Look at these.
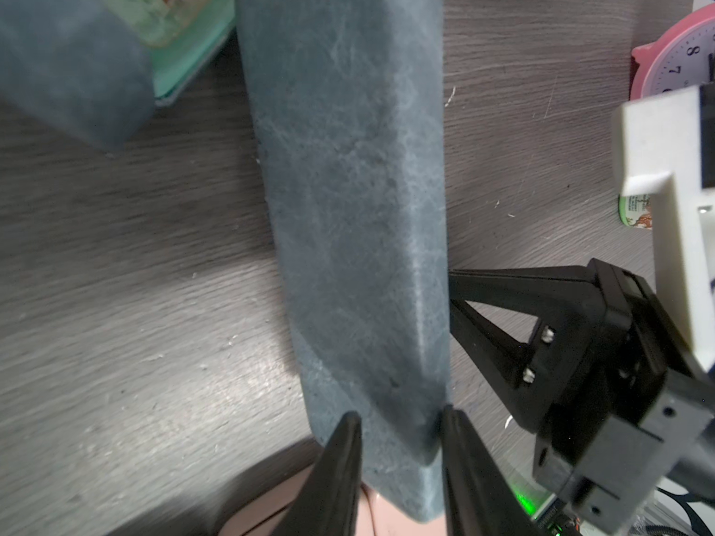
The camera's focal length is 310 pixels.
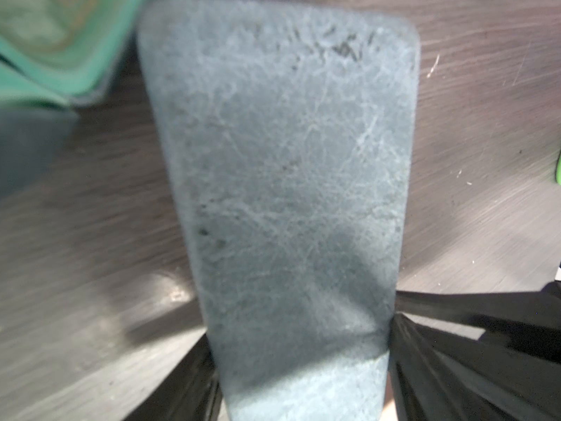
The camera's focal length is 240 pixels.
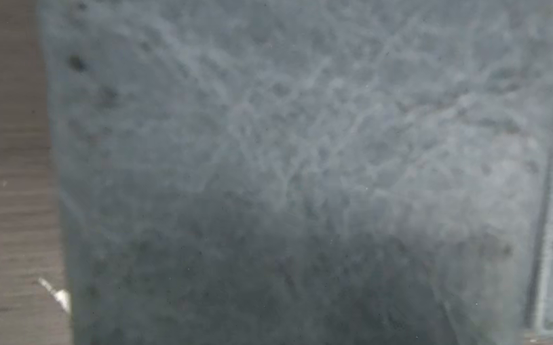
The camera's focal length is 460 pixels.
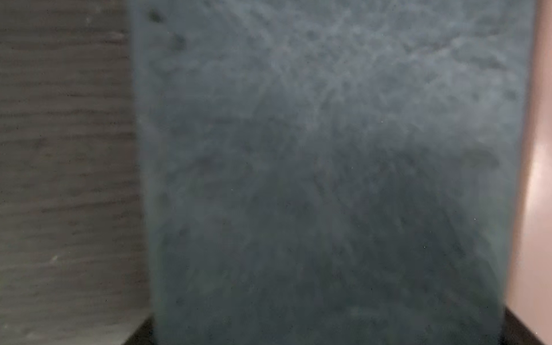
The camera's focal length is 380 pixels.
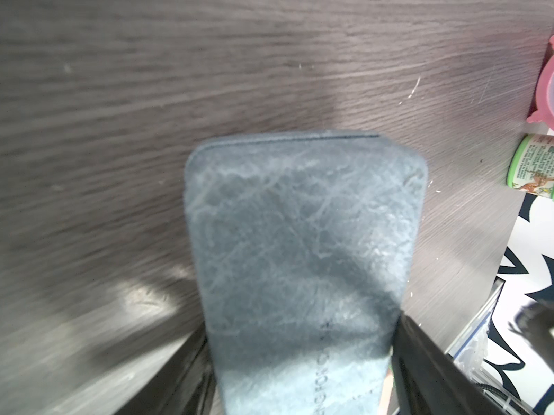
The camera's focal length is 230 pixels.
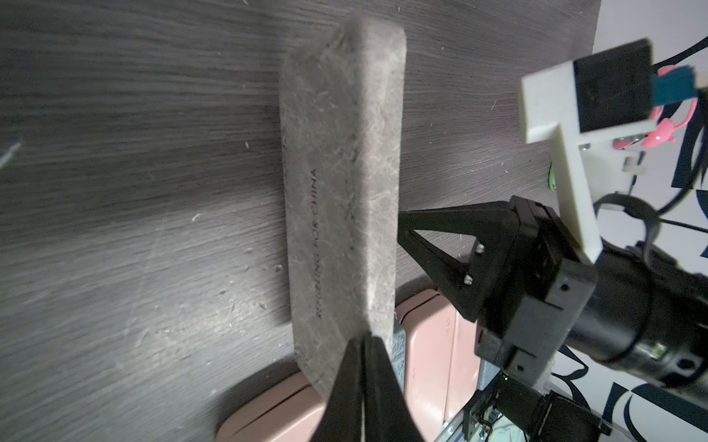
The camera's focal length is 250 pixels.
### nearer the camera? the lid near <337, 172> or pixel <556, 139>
The lid near <337, 172>

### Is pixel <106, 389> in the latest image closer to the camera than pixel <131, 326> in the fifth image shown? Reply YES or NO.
NO

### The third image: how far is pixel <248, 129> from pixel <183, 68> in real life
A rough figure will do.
0.01m

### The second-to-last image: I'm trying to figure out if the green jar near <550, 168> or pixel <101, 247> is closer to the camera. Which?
Pixel <101, 247>

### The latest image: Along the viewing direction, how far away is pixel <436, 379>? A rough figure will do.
0.24m

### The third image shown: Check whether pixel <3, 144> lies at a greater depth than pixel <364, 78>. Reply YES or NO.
YES

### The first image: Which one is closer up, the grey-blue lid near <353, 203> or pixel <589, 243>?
The grey-blue lid near <353, 203>

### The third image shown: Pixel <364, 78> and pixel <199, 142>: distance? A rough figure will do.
0.02m

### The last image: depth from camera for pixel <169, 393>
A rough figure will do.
0.13m

